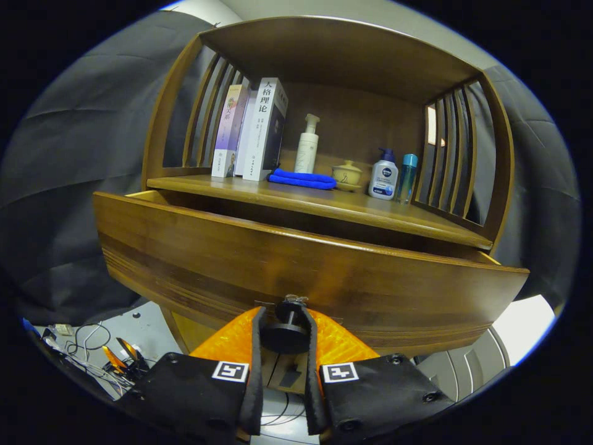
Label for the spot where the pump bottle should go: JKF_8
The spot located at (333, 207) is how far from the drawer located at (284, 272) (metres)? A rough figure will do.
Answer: 0.11
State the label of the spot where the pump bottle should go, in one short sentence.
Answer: The pump bottle should go to the spot labelled JKF_8.
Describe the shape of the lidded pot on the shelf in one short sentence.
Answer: It is rounded, with a domed lid on top.
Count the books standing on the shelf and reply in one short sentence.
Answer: There are two books standing on the shelf.
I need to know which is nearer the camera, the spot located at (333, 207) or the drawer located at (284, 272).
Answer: drawer
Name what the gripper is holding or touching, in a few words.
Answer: The drawer's round dark knob.
